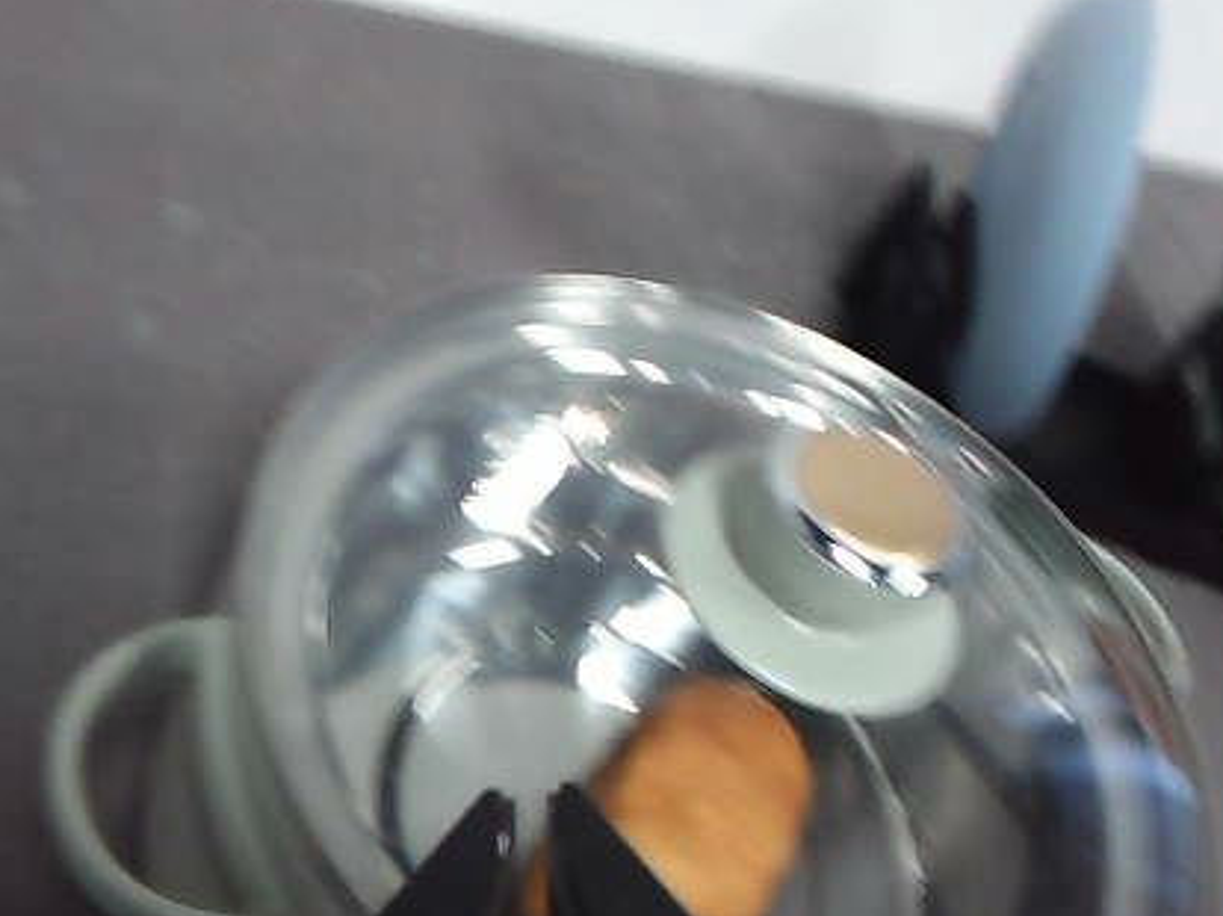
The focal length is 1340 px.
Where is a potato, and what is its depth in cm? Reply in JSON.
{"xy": [707, 817], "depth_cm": 32.5}
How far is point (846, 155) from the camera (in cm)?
79.4
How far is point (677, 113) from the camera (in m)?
0.759
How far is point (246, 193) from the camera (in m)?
0.587
